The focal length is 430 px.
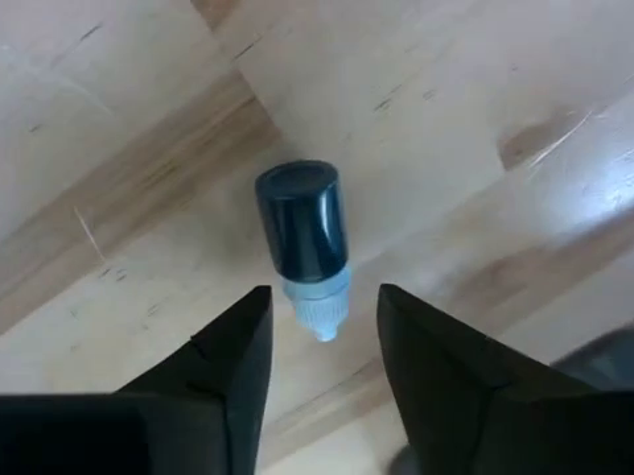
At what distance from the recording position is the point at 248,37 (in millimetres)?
87

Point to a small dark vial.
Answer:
(301, 240)

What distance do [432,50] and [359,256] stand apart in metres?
0.054

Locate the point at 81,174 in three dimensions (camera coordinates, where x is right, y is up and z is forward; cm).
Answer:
(-5.2, 1.4, 9.1)

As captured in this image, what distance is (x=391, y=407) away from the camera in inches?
6.12

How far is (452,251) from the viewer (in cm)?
12.7

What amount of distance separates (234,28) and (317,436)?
0.133 metres

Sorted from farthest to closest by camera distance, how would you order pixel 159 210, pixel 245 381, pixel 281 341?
pixel 281 341, pixel 159 210, pixel 245 381

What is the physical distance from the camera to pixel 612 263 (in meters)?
0.146

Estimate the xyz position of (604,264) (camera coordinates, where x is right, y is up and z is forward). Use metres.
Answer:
(0.094, -0.009, 0.145)

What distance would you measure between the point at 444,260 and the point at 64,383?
114 mm

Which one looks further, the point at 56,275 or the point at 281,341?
the point at 281,341

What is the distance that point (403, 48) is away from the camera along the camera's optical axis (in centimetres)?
9.5

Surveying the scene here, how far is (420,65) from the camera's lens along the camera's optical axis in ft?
0.322

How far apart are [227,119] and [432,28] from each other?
49mm

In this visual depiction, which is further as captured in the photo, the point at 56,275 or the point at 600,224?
the point at 600,224

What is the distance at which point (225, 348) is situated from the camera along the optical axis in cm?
7.1

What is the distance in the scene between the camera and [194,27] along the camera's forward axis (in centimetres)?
8.3
